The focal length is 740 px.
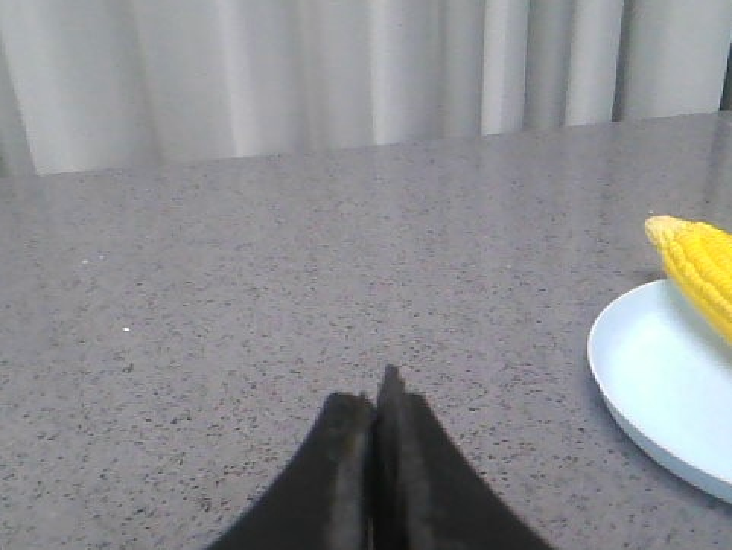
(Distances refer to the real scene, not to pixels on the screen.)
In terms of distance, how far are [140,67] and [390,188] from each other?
25.7 cm

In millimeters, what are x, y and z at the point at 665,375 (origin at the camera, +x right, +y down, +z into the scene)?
(155, 52, 384)

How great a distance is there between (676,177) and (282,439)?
416 mm

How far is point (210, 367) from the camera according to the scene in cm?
41.4

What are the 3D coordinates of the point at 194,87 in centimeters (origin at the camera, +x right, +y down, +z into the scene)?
(-15.6, -17.0, 68.2)

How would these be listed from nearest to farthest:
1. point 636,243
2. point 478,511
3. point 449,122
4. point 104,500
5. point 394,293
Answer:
point 478,511
point 104,500
point 394,293
point 636,243
point 449,122

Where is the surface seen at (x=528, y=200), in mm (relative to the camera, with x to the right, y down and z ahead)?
(128, -59, 585)

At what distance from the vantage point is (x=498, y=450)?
0.345m

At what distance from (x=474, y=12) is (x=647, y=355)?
0.404 m

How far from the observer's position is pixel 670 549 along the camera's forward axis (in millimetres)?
293

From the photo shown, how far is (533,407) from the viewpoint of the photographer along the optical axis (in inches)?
14.58

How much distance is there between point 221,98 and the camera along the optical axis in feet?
2.238

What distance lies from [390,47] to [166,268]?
300 mm

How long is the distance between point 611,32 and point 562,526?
539 mm

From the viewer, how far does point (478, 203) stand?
58.4cm

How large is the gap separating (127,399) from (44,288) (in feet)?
0.494

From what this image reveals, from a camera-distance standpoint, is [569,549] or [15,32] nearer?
[569,549]

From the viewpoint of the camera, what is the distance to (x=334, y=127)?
0.724 metres

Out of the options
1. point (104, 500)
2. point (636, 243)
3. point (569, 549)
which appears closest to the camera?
point (569, 549)

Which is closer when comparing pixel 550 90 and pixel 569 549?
pixel 569 549

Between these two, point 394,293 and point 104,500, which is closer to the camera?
point 104,500

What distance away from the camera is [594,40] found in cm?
70.2

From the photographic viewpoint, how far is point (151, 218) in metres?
0.591
